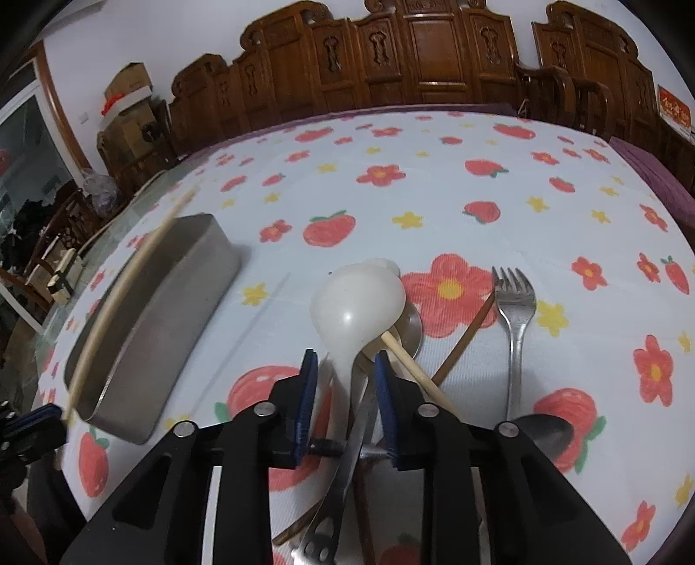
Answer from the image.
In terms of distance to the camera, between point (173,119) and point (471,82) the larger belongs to point (173,119).
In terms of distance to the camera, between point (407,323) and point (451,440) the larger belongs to point (407,323).
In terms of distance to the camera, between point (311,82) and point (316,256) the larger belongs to point (311,82).
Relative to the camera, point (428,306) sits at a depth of 166 millimeters.
